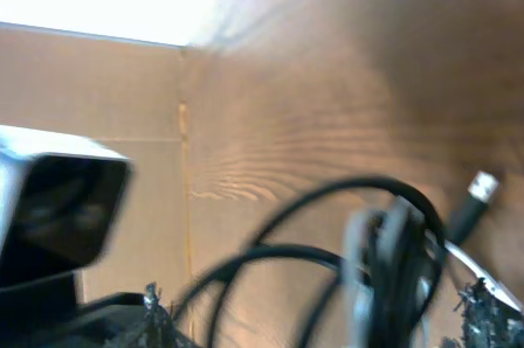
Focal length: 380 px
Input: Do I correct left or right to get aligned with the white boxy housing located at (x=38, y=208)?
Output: left
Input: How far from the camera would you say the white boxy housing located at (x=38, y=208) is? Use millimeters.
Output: 107 mm
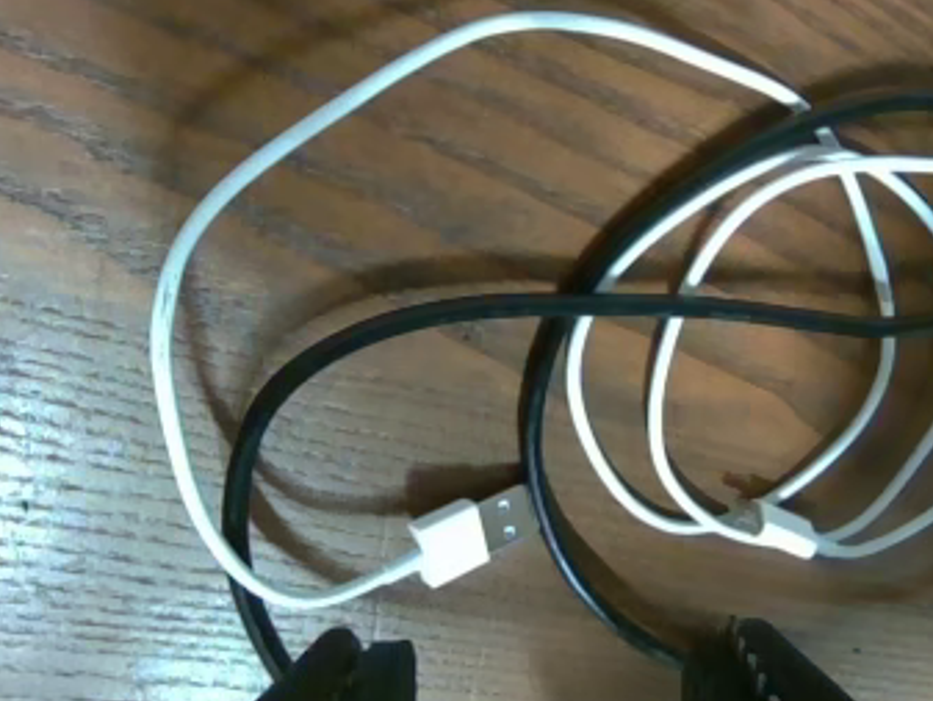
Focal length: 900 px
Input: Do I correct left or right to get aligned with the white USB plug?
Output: left
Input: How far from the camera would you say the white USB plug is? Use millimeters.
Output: 180 mm
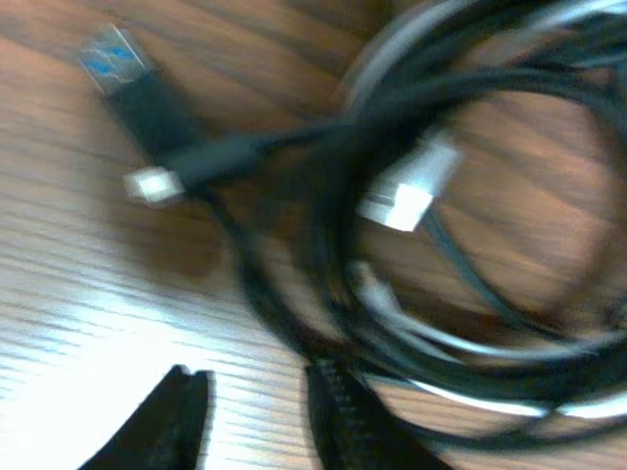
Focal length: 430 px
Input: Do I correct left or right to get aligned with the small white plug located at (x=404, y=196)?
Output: right
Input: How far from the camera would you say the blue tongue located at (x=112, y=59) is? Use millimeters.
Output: 104 mm
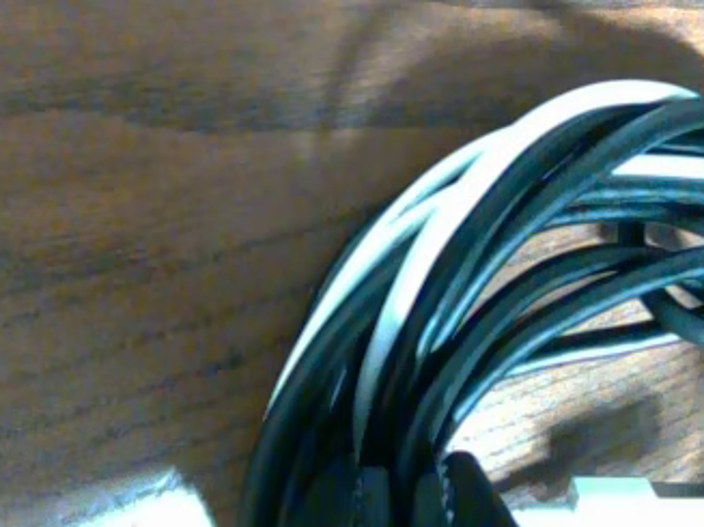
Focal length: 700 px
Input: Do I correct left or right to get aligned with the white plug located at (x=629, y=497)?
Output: right
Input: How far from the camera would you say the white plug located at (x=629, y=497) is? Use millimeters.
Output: 121 mm
